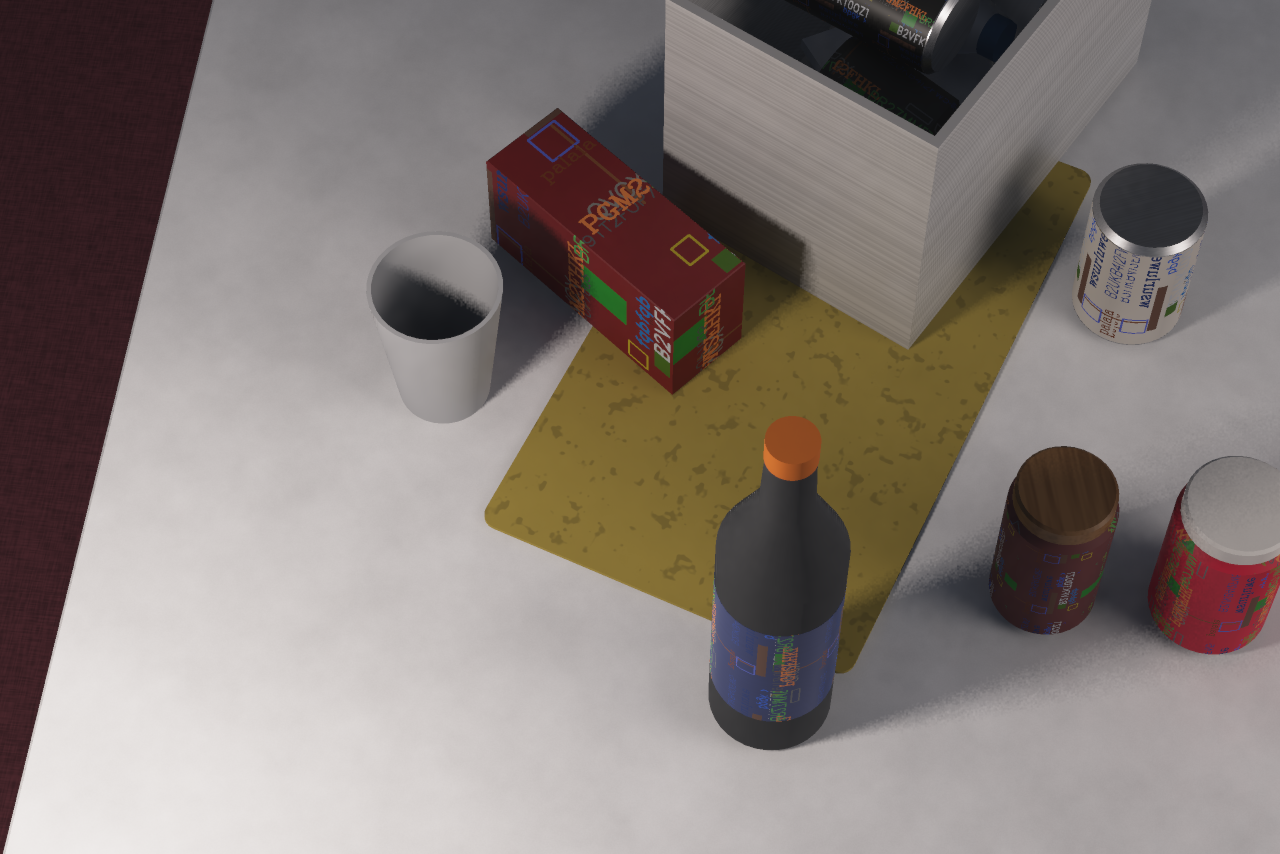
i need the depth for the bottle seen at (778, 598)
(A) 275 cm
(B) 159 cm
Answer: B
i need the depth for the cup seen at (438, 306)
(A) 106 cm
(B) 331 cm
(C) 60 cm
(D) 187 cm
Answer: D
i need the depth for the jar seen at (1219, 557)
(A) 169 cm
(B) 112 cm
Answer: A
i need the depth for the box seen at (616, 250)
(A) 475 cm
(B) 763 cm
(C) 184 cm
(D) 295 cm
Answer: C
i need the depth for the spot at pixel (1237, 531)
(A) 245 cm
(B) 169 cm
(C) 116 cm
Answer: B
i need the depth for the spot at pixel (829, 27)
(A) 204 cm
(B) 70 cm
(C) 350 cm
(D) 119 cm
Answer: A
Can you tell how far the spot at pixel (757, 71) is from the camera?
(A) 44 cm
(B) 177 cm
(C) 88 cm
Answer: B
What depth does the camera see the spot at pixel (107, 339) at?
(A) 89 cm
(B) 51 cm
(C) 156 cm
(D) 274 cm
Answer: D
